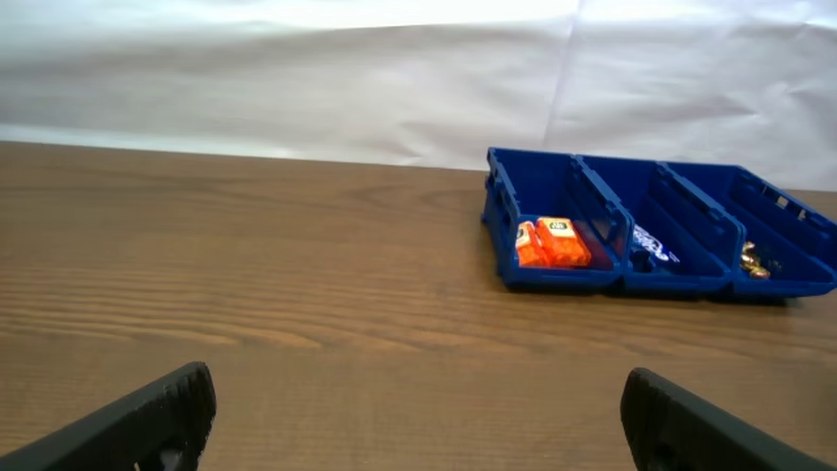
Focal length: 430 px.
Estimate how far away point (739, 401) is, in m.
0.303
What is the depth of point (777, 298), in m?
0.398
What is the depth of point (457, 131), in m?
0.575
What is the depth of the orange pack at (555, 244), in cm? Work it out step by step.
Physical size ≈ 3.6 cm
Edge pixels: (544, 249), (578, 235)
Apparent size = sqrt((578 - 544)^2 + (249 - 235)^2) = 37 px
Depth = focal length * physical size / apparent size = 430 * 3.6 / 37 = 41.8 cm
